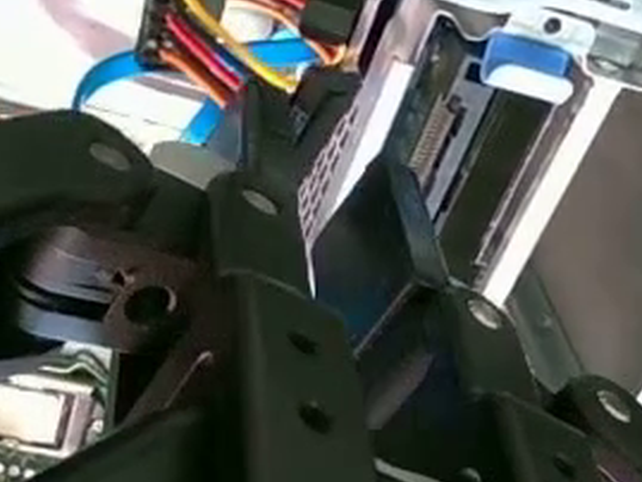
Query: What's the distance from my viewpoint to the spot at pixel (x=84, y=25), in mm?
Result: Estimated at 332 millimeters.
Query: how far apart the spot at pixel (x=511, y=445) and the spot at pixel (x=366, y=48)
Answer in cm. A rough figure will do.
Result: My estimate is 14 centimeters.
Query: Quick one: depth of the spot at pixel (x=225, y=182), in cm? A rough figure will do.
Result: Around 13 centimeters.
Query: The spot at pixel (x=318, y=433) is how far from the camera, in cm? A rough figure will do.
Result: The camera is 9 centimeters from the spot at pixel (x=318, y=433).
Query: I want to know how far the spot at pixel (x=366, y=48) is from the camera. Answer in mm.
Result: 228 millimeters.
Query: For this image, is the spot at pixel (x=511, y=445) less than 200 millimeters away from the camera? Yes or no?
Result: Yes.
